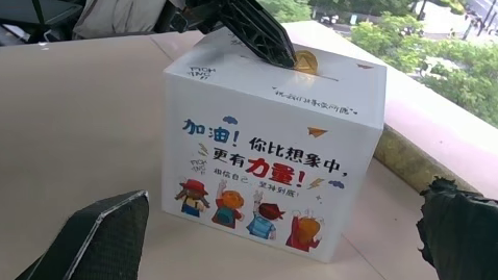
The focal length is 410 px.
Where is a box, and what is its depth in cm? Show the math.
Position in the image: (268, 147)
Endpoints: (166, 106), (367, 168)
Size in the image = √((367 - 166)² + (168 - 106)²) = 210 px
Real size ≈ 15.6 cm
Distance from the camera = focal length · real size / size in the image = 410 · 15.6 / 210 = 30.5 cm
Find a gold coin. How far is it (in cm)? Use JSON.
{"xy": [305, 58], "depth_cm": 34.8}
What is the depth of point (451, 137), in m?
0.546
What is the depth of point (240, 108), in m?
0.295
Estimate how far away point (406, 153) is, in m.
0.461
